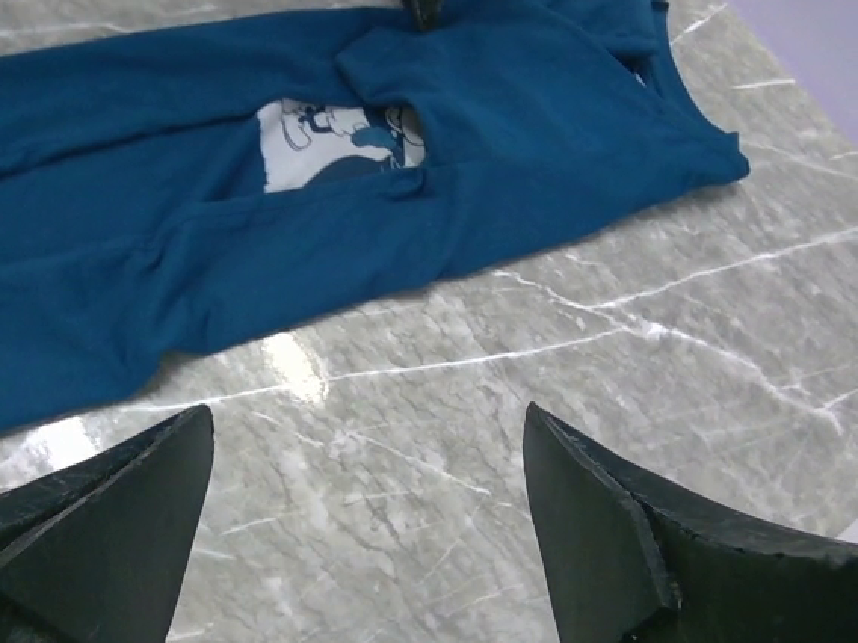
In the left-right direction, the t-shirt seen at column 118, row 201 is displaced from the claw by 168mm to the left.
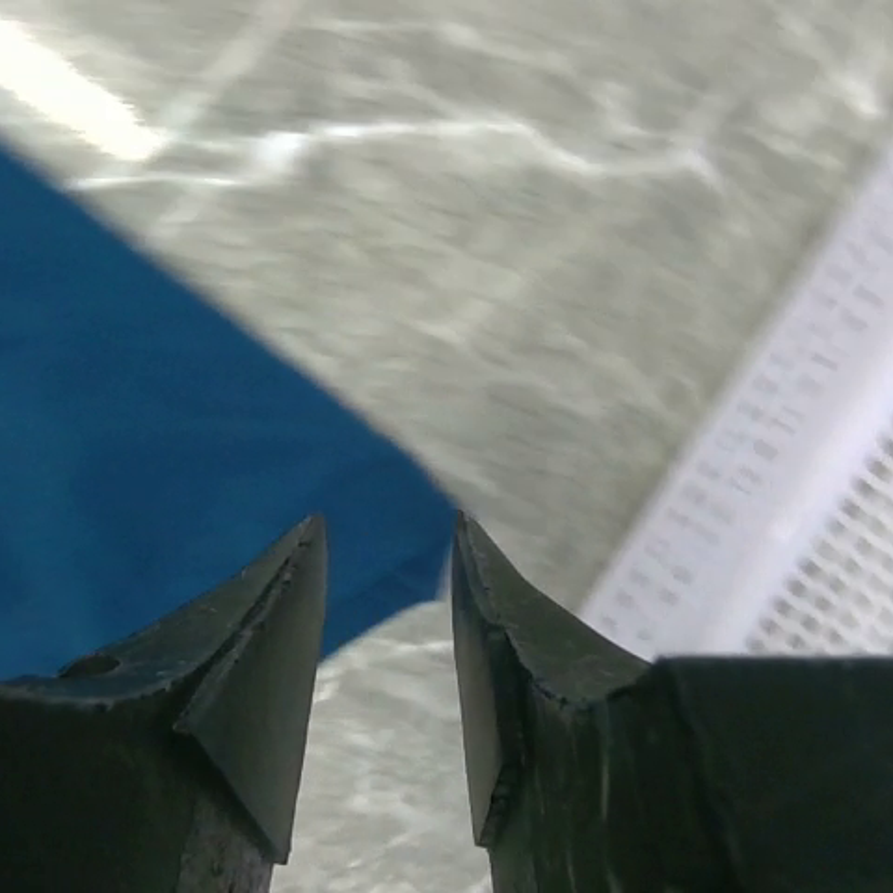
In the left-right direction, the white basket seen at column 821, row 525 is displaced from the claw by 170mm to the right.
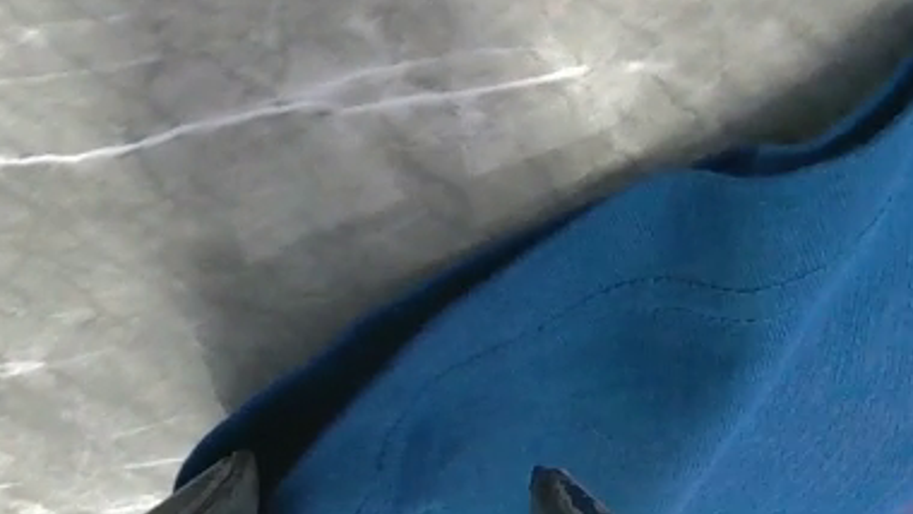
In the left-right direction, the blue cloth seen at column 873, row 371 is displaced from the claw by 96mm to the right.
